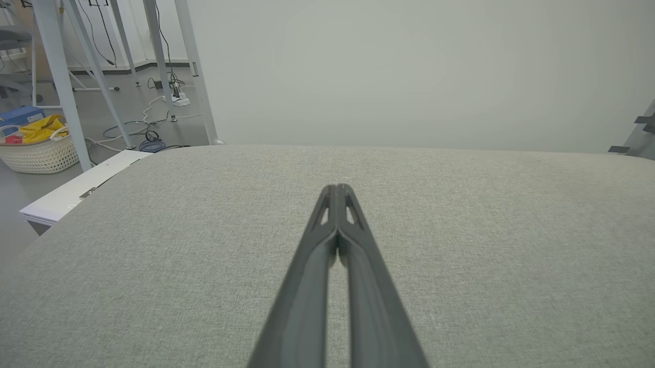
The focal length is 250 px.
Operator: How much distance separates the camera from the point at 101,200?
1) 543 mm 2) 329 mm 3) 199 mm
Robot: 2)
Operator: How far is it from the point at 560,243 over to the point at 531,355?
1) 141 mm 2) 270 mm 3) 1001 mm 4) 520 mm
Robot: 1)
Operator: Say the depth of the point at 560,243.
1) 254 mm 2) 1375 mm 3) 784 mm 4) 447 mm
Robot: 1)
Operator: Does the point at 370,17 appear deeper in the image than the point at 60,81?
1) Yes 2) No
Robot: 2)
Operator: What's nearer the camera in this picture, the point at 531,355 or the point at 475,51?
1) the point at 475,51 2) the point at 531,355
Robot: 2)
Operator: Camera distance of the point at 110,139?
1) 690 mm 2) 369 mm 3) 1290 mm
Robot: 3)
